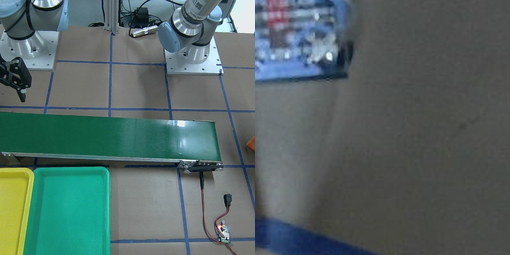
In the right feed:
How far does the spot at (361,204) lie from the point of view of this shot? 175 mm.
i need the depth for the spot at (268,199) 171 mm.
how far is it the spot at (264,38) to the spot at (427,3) 53 mm.
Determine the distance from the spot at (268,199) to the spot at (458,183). 56 mm.
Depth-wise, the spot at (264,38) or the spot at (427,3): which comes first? The spot at (264,38).
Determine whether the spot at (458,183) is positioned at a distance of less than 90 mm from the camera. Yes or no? No.
